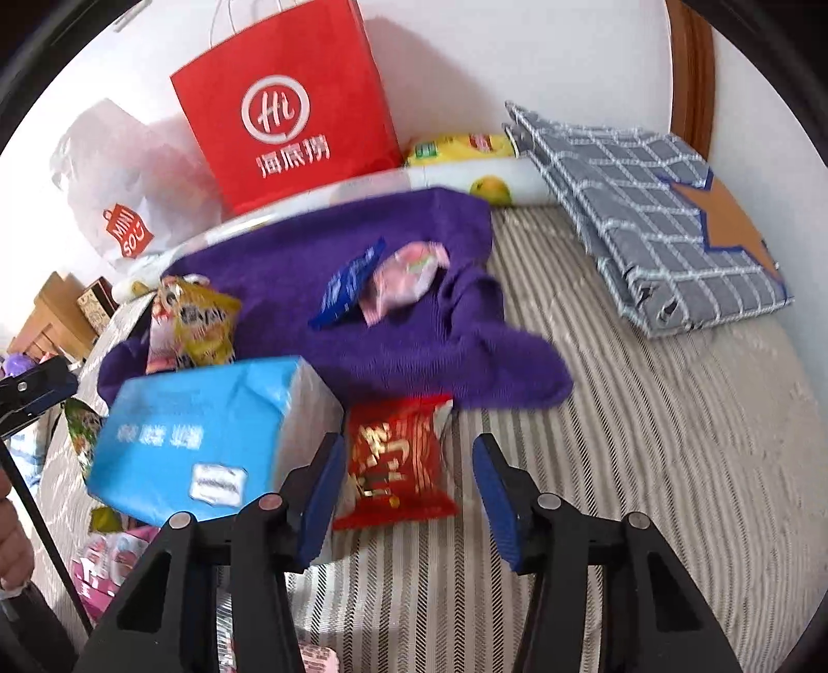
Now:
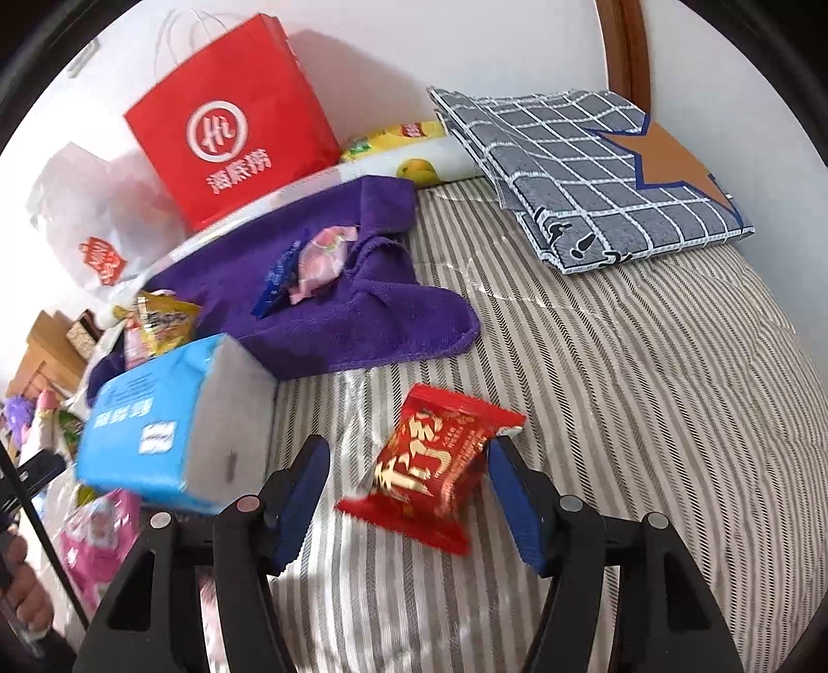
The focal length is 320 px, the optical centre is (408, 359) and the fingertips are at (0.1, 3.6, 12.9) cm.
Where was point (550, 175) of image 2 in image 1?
[637, 228]
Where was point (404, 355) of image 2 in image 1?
[497, 402]
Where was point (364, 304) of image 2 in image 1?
[471, 348]
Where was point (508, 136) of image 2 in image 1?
[594, 176]
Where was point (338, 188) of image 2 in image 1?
[406, 195]
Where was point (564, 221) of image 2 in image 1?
[652, 283]
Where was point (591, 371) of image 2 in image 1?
[665, 438]
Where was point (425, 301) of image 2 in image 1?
[527, 350]
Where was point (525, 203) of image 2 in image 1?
[615, 256]
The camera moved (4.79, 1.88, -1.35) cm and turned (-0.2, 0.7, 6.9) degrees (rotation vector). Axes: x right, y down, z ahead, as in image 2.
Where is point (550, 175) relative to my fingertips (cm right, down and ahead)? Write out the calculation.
In image 1: (637, 228)
Lens distortion: too large to triangulate
Depth: about 19.4 cm
Right of the camera: about 10.8 cm
Down from the camera: about -13.9 cm
From the fingertips = (right, down, depth) - fingertips = (10.8, -13.9, 19.4) - (0.1, 3.6, 12.9) = (10.7, -17.5, 6.5) cm
If I closed now, would that point be between the fingertips? no
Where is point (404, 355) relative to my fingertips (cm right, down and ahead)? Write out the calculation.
In image 1: (497, 402)
Lens distortion: small
Corrected for the turn = (497, 402) rotated by (0.2, -0.7, -6.9) degrees = (497, 390)
Parallax in x = 497 - 404 = 93 px
Pixels from centre = 497 - 408 = 89 px
Depth = (focal length * move right - pixels from centre * move ahead) / parallax = (320 * 4.79 - 89 * (-1.35)) / 93 = (1532.8 - (-120.15)) / 93 = 1652.95 / 93 = 17.8 cm
Right of the camera = (x - centre x) * depth / focal length = (404 - 408) * 17.8 / 320 = -0.2 cm
Down from the camera = (y - centre y) * depth / focal length = (355 - 359) * 17.8 / 320 = -0.2 cm
From the fingertips = (right, down, depth) - fingertips = (-0.2, -0.2, 17.8) - (0.1, 3.6, 12.9) = (-0.3, -3.8, 4.9) cm
If I closed now, would that point be between the fingertips? no
